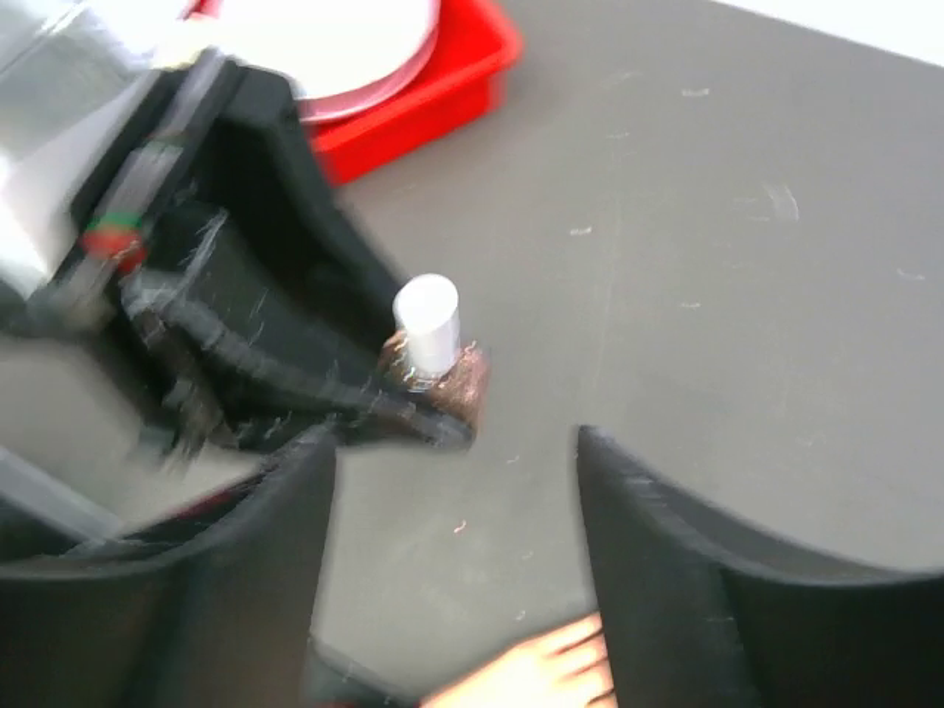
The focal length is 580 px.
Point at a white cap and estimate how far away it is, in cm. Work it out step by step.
Location: (428, 301)
Edges: (401, 327), (458, 324)
Span in pixels = sqrt((458 - 401)**2 + (327 - 324)**2) = 57 px
True span ~ 1.6 cm
Distance from the camera = focal length * true span / span in pixels = 580 * 1.6 / 57 = 16.3 cm
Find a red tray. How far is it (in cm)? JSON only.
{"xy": [460, 84], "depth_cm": 48.0}
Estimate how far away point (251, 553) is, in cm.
8.8
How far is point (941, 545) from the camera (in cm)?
41.9
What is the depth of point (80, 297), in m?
0.11
